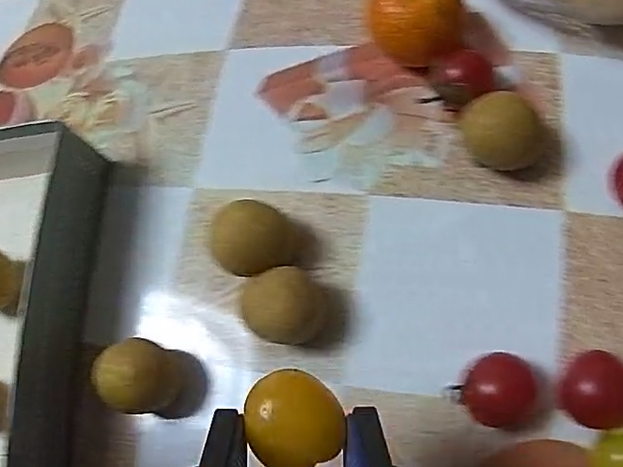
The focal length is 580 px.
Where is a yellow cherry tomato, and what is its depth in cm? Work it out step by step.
Position in the image: (292, 414)
Opposite edges: (268, 374), (315, 464)
Size in pixels = sqrt((315 - 268)^2 + (464 - 374)^2) = 102 px
True size ≈ 2.1 cm
Depth = focal length * true size / size in pixels = 580 * 2.1 / 102 = 11.9 cm
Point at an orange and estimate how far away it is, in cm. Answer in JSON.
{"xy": [412, 11], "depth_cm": 17.4}
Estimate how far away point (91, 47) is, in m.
0.251
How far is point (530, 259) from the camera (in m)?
0.170
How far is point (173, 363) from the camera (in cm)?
18.2
